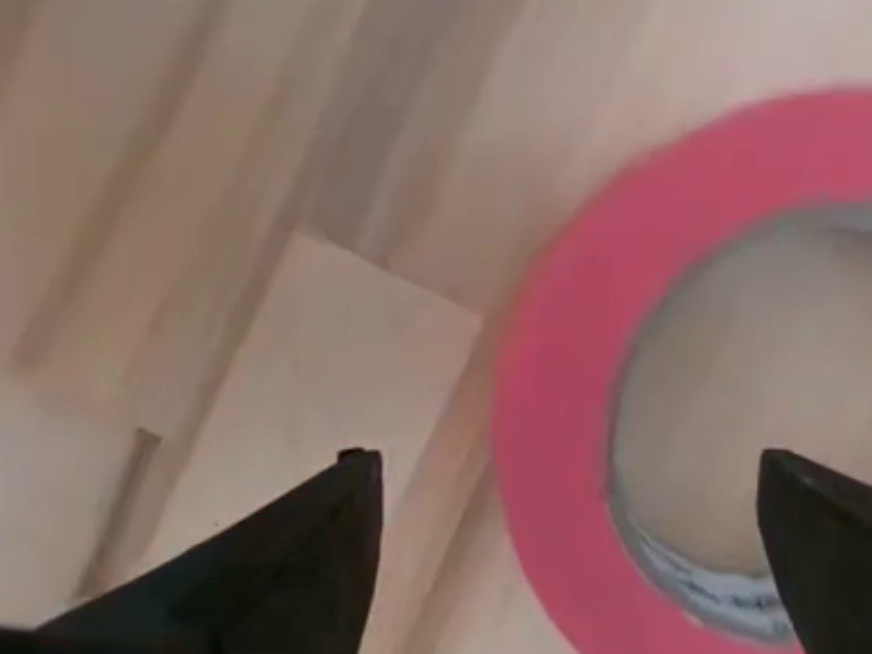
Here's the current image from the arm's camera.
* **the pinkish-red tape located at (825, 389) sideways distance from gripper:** Right: 5.6 cm.
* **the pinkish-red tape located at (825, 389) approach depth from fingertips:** 4.5 cm.
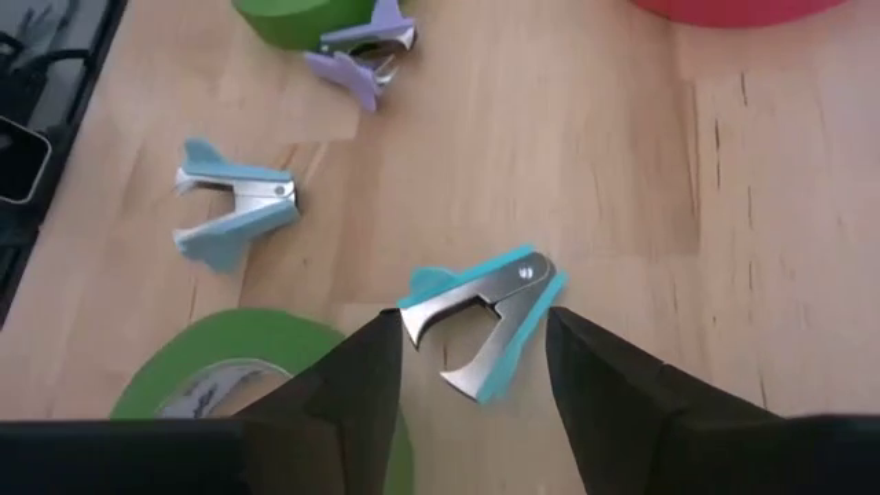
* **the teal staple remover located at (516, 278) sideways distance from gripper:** Right: 1.7 cm.
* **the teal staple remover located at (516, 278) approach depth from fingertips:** 4.7 cm.
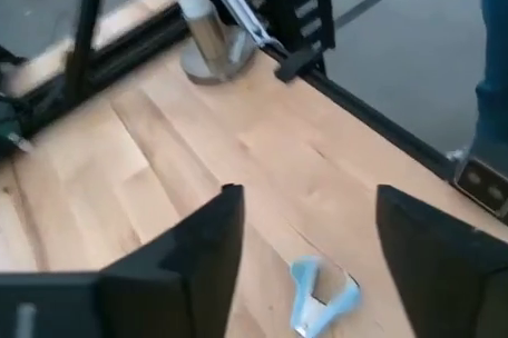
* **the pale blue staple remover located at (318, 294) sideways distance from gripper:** Right: 1.9 cm.
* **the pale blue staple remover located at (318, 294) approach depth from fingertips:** 12.7 cm.
